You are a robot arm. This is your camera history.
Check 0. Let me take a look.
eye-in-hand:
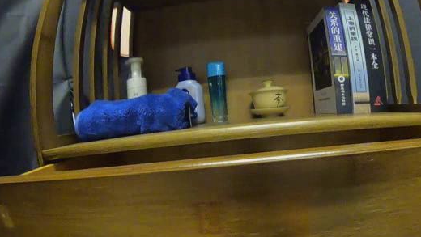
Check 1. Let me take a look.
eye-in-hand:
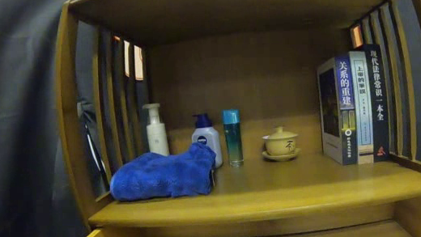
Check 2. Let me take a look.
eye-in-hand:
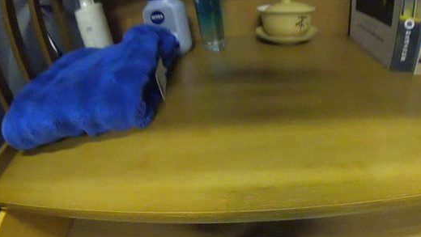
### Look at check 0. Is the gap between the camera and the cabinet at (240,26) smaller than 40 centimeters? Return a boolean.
false

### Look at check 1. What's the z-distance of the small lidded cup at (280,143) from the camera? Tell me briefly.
Approximately 57.9 centimeters.

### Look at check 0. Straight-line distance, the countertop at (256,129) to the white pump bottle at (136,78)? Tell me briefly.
Estimated: 40.4 centimeters.

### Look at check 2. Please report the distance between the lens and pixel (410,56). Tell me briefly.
Looks like 24.2 centimeters.

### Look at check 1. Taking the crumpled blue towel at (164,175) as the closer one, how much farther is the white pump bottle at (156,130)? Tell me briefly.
by 21.7 centimeters

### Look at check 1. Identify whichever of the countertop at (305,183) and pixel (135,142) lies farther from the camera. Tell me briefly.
Probably pixel (135,142).

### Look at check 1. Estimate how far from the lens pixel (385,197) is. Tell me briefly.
27.5 centimeters.

